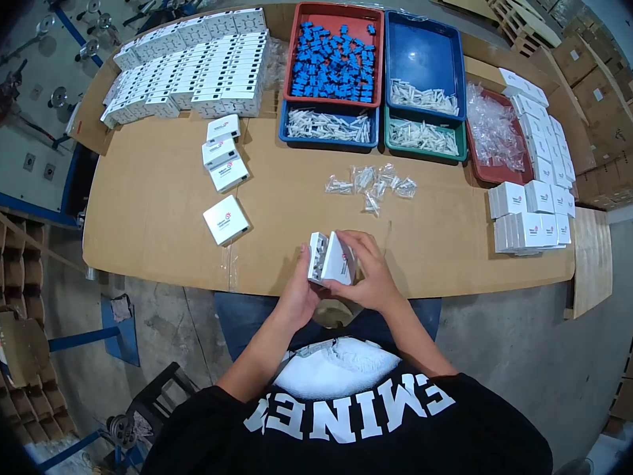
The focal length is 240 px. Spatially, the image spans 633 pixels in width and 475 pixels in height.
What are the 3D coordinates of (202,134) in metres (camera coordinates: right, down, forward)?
(-0.319, -0.282, 0.575)

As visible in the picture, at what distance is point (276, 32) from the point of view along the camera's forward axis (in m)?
0.550

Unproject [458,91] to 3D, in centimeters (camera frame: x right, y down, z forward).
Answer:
(39.5, -40.8, 50.4)

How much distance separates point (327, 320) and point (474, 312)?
943 millimetres

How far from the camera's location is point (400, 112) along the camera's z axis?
0.550 meters

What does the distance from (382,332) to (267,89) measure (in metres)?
0.702

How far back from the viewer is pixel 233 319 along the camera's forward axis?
49.8cm

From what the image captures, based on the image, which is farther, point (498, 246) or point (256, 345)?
point (498, 246)

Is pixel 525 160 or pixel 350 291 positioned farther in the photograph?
pixel 525 160

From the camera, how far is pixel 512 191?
467 millimetres

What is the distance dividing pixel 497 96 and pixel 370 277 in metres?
0.776

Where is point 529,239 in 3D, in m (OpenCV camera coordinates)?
(0.501, 0.009, 0.409)

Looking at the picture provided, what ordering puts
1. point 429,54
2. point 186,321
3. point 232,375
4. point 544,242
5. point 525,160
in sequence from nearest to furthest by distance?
point 232,375, point 544,242, point 429,54, point 525,160, point 186,321

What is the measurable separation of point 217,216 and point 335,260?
29.2cm

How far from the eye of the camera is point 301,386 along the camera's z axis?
34.6cm

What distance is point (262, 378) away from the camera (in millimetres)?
362

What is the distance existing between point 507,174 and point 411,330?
0.563m

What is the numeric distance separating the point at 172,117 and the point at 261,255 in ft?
1.677

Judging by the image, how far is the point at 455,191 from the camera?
0.559m

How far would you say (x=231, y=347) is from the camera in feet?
1.541

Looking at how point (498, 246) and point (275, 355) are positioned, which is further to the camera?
point (498, 246)

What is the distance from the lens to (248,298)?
558 millimetres

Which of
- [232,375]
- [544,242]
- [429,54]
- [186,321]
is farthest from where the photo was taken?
[186,321]
